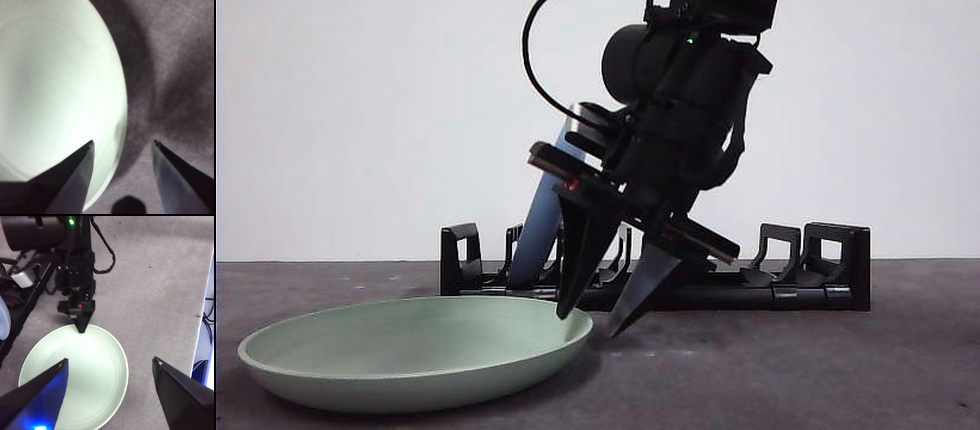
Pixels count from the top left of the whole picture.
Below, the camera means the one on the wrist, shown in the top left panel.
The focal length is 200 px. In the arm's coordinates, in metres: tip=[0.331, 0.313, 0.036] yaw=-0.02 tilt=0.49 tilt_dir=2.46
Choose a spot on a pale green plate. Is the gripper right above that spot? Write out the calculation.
Pale green plate: pixel (37, 89)
Going straight down, the gripper lands at: (136, 138)
Error right in the image ≈ -0.091 m
Error up in the image ≈ 0.036 m
Image right, in the arm's axes = (cos(yaw), sin(yaw)) = (cos(-0.02), sin(-0.02)) = (1.000, -0.020)
Image up, in the arm's axes = (-sin(yaw), cos(yaw)) = (0.020, 1.000)
Move = error right × image right + error up × image up = -0.091 × (1.000, -0.020) + 0.036 × (0.020, 1.000) = (-0.090, 0.038) m
New position = tip + move = (0.331, 0.313) + (-0.090, 0.038) = (0.241, 0.351) m
Distance to move = √((-0.090)² + 0.038²) = 0.098 m
Lined up (within 0.02 m)? 0.098 ≥ 0.02, so no
